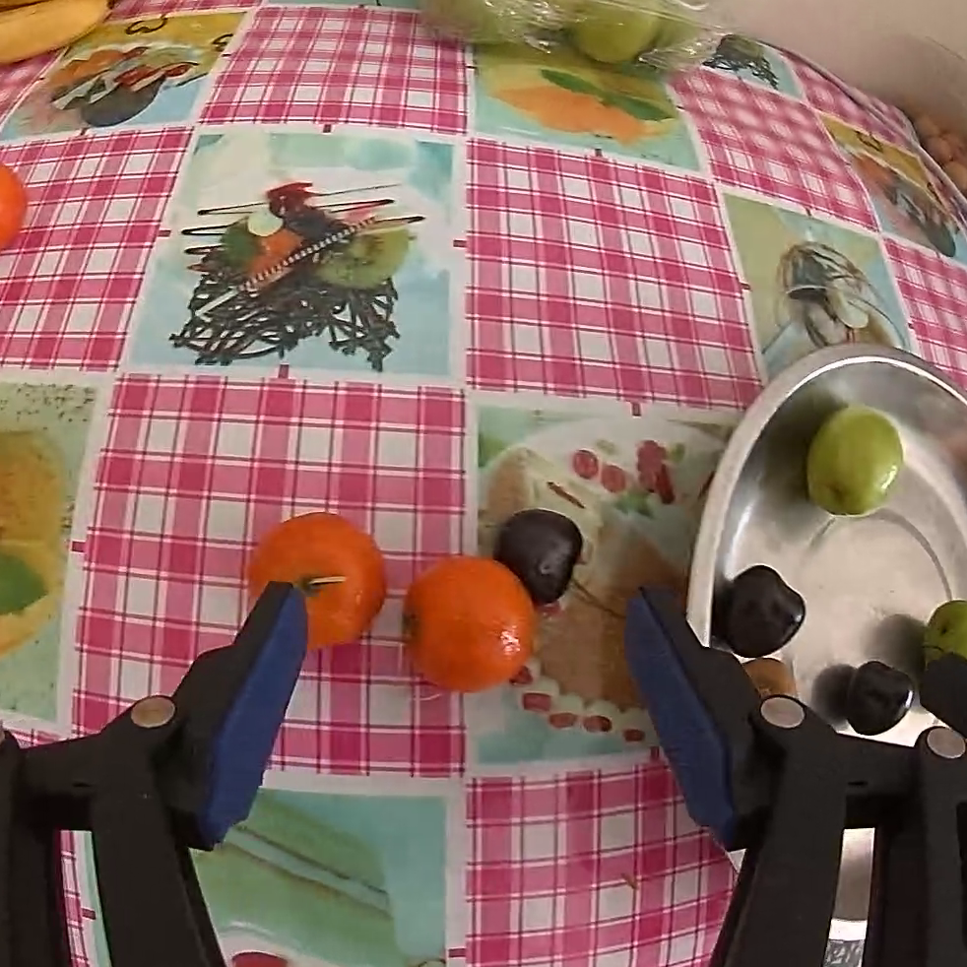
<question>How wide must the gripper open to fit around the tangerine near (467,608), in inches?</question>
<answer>1.3 in.</answer>
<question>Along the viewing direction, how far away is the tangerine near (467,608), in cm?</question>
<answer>14.5 cm.</answer>
